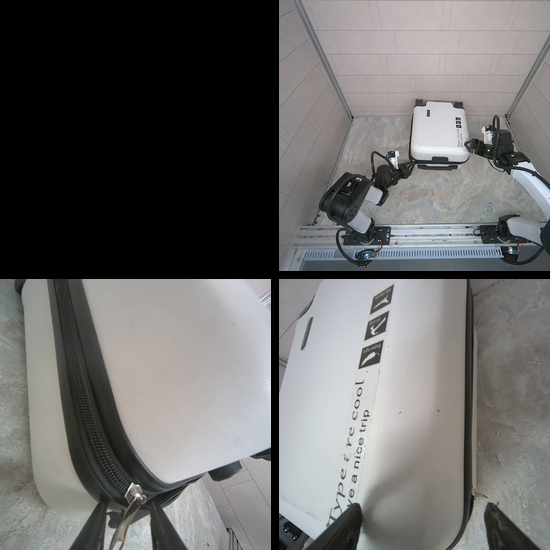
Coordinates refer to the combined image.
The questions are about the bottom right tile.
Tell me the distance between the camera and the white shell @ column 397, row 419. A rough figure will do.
0.11 m
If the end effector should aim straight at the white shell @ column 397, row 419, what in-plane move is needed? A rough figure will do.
Left 0.01 m, up 0.04 m
